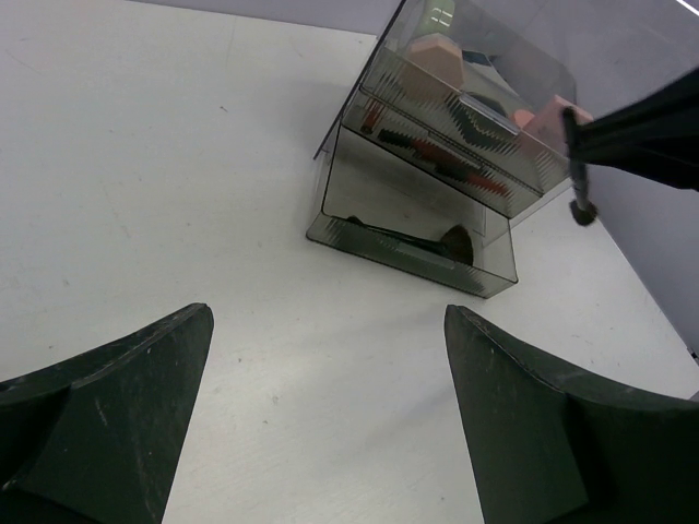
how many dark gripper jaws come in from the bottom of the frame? There are two, one on the left and one on the right.
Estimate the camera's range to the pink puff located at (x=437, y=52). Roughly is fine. 407 millimeters
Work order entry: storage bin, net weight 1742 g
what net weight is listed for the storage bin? The listed net weight is 1742 g.
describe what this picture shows A gripper's dark jaws are over a scuffed white surface, facing a smoky clear plastic organizer with an open bottom drawer holding a dark brush, and pink and pale green items on top.
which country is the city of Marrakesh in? Morocco
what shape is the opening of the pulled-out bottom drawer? It's rectangular.
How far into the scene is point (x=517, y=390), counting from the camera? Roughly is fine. 88 millimeters
